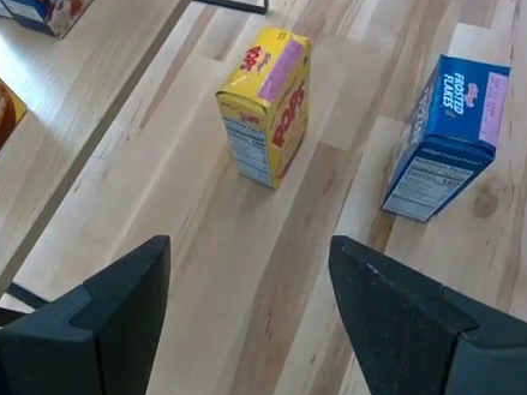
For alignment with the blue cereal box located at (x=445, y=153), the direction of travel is right.
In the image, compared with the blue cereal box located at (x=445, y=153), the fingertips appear lower.
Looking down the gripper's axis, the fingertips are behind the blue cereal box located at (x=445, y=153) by 13.7 centimeters.
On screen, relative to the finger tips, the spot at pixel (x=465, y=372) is lower.
